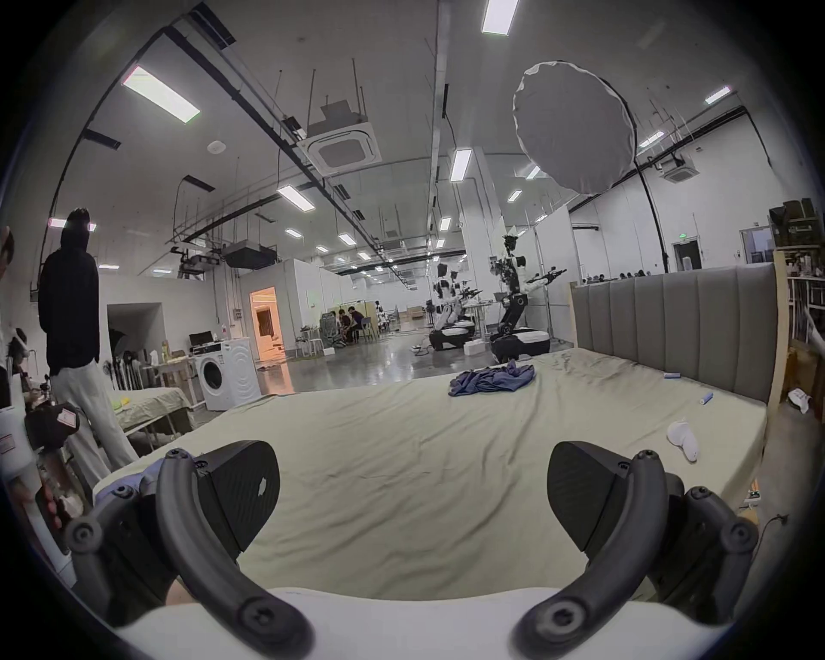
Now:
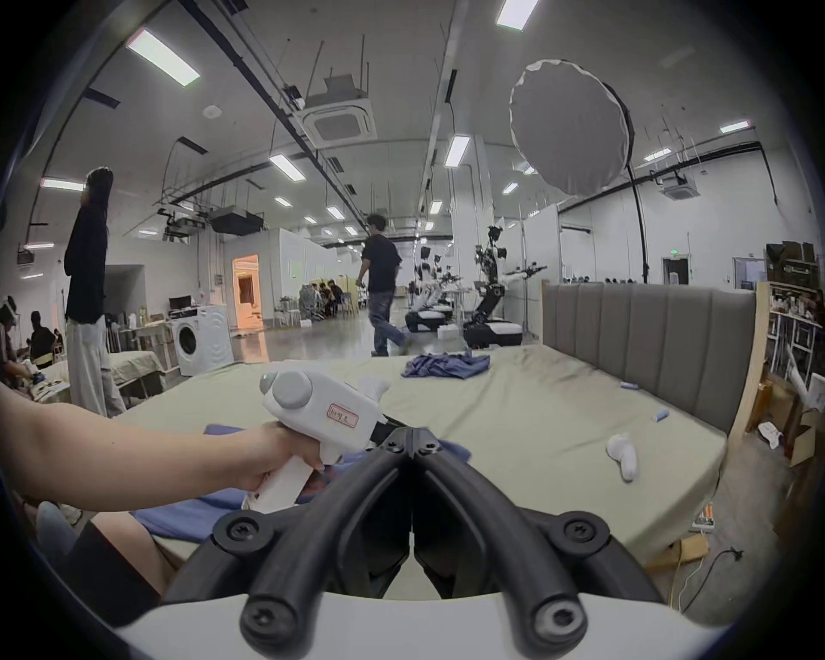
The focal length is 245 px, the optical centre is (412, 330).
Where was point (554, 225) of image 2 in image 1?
[568, 226]
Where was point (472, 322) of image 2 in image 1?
[498, 334]
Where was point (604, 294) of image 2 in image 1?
[636, 288]
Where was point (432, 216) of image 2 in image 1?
[442, 233]
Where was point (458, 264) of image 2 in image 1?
[474, 278]
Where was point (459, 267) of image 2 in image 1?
[475, 281]
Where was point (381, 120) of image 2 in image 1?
[381, 143]
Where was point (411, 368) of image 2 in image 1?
[458, 386]
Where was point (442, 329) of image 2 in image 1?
[468, 345]
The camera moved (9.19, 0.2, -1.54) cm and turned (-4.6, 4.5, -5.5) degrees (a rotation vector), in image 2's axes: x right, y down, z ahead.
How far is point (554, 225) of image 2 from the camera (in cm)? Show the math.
In image 1: (568, 226)
Lens distortion: too large to triangulate
Depth by eye ~ 244.8 cm
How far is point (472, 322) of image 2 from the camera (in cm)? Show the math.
In image 1: (498, 334)
Lens distortion: small
With the camera's turn undone = (498, 334) rotated by (4.6, -4.5, 5.5) degrees = (477, 322)
Shift in x = 477 - 472 = 5 px, too small to triangulate
Depth by eye ~ 296.4 cm
